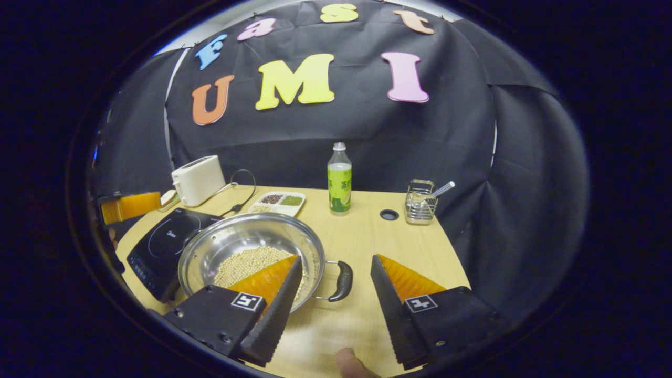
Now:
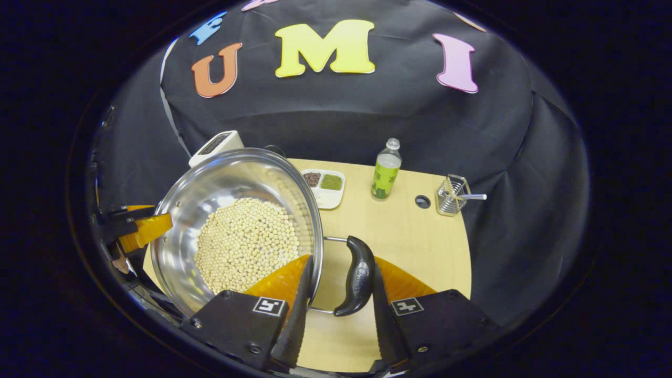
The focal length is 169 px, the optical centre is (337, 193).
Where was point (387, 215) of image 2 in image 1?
[349, 228]
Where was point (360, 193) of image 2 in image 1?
[320, 210]
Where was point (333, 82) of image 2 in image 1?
[301, 112]
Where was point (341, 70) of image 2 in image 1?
[307, 101]
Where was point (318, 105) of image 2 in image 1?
[288, 135]
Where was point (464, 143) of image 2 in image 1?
[433, 157]
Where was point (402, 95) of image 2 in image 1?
[361, 118]
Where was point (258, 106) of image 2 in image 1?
[239, 136]
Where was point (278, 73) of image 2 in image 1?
[258, 106]
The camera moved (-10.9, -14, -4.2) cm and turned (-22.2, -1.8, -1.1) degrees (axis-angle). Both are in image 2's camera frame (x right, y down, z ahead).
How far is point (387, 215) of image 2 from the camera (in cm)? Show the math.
Match in image 1: (349, 228)
Lens distortion: small
Without the rotation = (349, 228) rotated by (22.2, 1.8, 1.1) degrees = (354, 162)
Disparity in y = 162 − 215 = -53 px
Pixels from centre = 162 − 193 = -31 px
Depth = (focal length × move down − pixels from centre × move ahead) ÷ disparity = (169 × (-14) − (-31) × (-4.2)) ÷ (-53) = (-2366 − 130.2) ÷ (-53) = -2496.2 ÷ (-53) = 47.1 cm
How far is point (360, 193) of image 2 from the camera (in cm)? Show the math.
Match in image 1: (320, 210)
Lens distortion: small
Without the rotation = (320, 210) rotated by (22.2, 1.8, 1.1) degrees = (325, 143)
Disparity in y = 143 − 193 = -50 px
Pixels from centre = 143 − 193 = -50 px
Depth = (focal length × move down − pixels from centre × move ahead) ÷ disparity = (169 × (-14) − (-50) × (-4.2)) ÷ (-50) = (-2366 − 210) ÷ (-50) = -2576 ÷ (-50) = 51.5 cm
